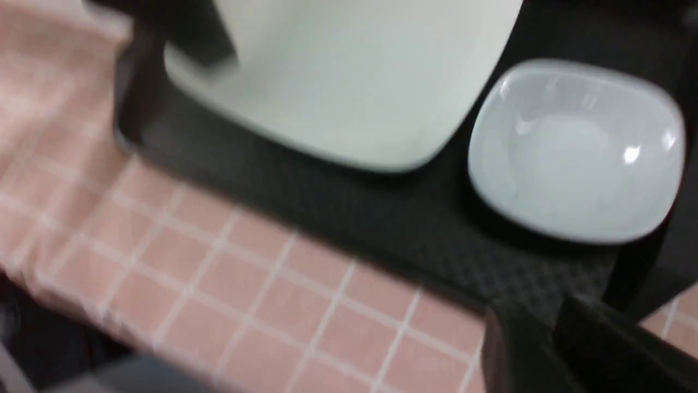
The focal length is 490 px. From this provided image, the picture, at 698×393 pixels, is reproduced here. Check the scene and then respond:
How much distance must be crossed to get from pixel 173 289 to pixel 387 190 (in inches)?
6.60

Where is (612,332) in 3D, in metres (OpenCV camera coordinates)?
(0.047, 0.023, 0.092)

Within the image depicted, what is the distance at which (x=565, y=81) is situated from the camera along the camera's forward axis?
1.168ft

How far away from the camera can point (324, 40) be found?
1.355 ft

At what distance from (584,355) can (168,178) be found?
34.6 cm

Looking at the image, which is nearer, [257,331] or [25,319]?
[257,331]

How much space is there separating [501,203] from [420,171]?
0.068 metres

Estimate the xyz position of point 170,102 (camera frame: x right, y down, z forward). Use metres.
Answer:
(-0.153, -0.084, 0.403)

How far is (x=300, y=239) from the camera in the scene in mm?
356

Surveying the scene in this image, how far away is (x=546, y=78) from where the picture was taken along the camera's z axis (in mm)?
356

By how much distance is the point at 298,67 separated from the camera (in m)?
0.404

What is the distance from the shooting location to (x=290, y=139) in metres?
0.361

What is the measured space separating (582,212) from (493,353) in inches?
11.13

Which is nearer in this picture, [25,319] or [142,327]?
[142,327]

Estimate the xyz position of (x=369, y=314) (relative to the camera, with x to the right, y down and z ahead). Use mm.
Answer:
(7, 74, 335)

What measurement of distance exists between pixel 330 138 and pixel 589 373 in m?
0.295

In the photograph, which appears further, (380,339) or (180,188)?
(180,188)

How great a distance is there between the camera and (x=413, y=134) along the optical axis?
36.4cm

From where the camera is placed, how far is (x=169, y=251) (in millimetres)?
361

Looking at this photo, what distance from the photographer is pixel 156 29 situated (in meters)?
0.232

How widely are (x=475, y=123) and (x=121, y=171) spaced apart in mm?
270
